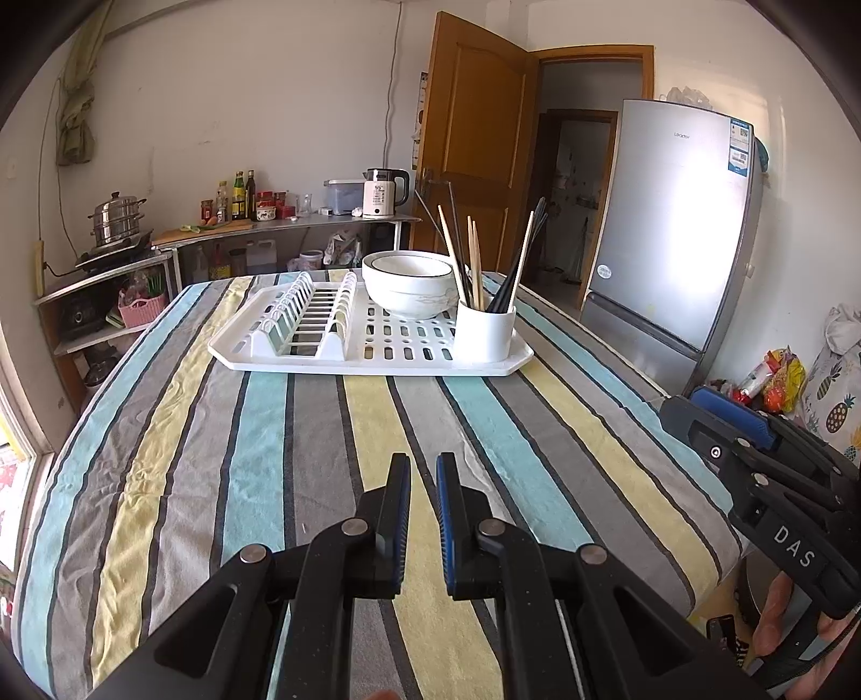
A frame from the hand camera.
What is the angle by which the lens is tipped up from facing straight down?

62°

